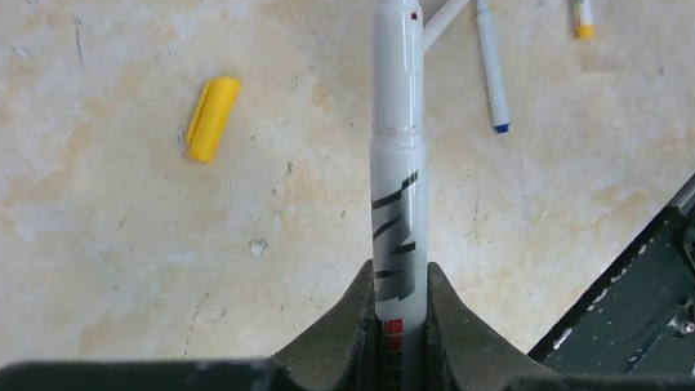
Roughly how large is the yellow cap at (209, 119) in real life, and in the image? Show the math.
True size ≈ 4.0 cm
Opposite edges: (195, 158), (225, 78)
Size in the image = √((225 − 195)² + (158 − 78)²) = 85 px
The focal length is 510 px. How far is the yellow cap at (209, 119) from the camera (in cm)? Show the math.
Depth = focal length × true size ÷ size in the image = 510 × 4.0 ÷ 85 = 24.0 cm
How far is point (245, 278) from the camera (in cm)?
25.2
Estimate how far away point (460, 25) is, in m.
0.299
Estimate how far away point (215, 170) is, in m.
0.244
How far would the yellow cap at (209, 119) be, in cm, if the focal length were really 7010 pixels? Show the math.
Depth = focal length × true size ÷ size in the image = 7010 × 4.0 ÷ 85 = 329.9 cm
